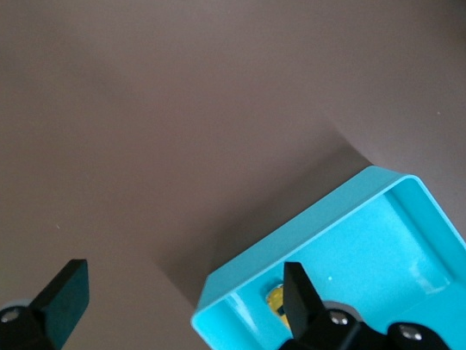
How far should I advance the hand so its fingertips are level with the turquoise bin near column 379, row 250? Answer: 30.3 cm
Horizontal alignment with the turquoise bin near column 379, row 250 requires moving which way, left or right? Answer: Right
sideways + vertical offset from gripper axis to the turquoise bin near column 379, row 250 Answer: Right: 25.9 cm / down: 12.5 cm
